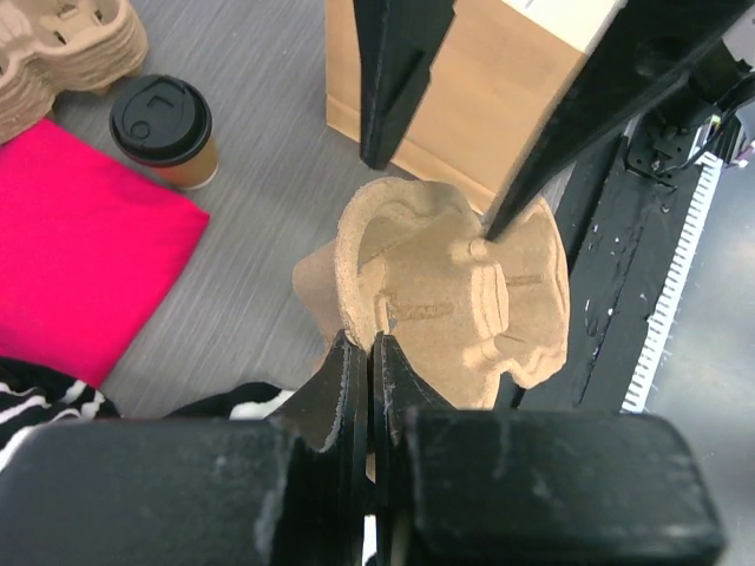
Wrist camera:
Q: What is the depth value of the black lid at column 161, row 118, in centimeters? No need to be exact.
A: 41 centimeters.
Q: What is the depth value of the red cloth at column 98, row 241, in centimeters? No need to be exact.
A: 46 centimeters.
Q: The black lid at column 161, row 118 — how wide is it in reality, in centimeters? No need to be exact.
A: 8 centimeters.
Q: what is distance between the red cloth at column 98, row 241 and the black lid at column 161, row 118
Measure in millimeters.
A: 145 millimeters.
